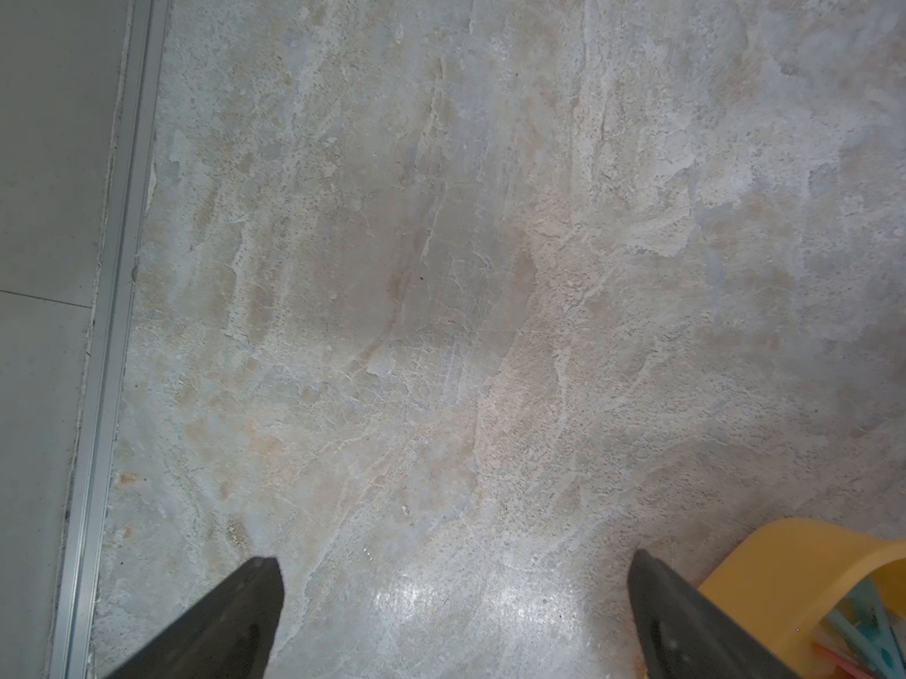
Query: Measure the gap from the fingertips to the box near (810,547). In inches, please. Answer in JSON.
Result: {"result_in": 7.2}
